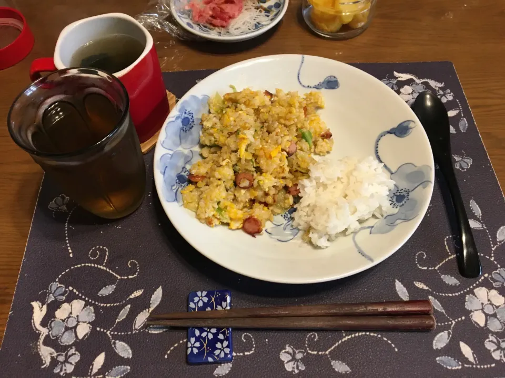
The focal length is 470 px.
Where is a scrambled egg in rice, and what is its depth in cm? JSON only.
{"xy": [254, 156], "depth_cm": 39.8}
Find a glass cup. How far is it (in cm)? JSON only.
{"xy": [83, 138], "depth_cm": 36.0}
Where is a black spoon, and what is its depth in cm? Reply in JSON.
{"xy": [443, 160], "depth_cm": 41.3}
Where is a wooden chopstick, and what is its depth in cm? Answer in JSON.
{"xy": [311, 324], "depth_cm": 33.7}
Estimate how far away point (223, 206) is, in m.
0.374
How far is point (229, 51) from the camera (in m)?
0.518
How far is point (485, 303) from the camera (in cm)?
35.5
